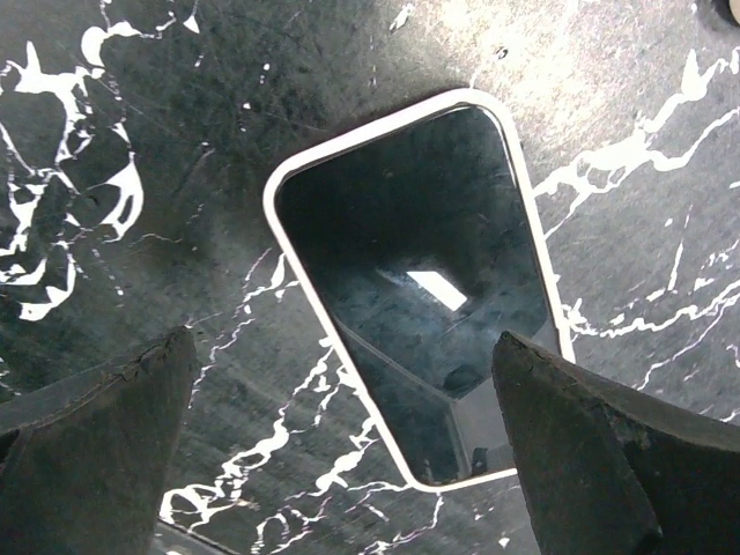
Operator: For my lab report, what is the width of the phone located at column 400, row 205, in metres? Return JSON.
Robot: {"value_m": 0.075}
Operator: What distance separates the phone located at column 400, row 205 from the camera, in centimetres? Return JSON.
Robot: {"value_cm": 15.0}
